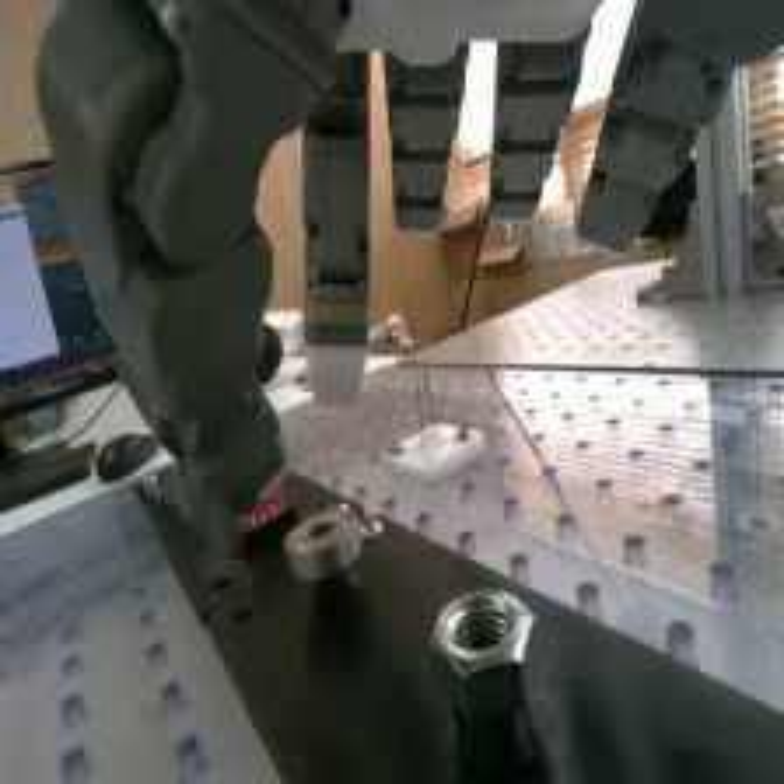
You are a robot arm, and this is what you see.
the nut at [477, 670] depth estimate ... 8 centimetres
